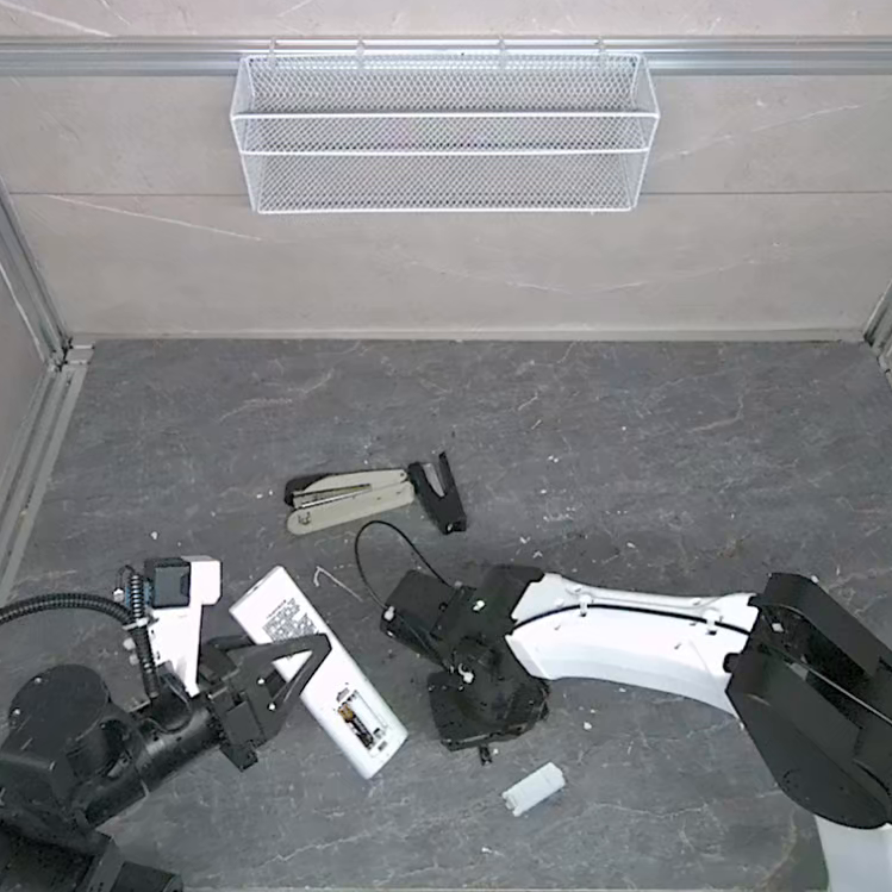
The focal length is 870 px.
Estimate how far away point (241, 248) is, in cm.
115.1
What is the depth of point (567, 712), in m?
0.895
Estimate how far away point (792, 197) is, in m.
1.088
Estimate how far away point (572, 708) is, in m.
0.896
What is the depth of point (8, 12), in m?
0.913
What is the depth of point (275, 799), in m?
0.838
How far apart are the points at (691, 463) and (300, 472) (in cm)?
49.0
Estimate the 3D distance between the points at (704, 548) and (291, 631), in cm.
56.5
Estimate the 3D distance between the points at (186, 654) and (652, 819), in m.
0.500
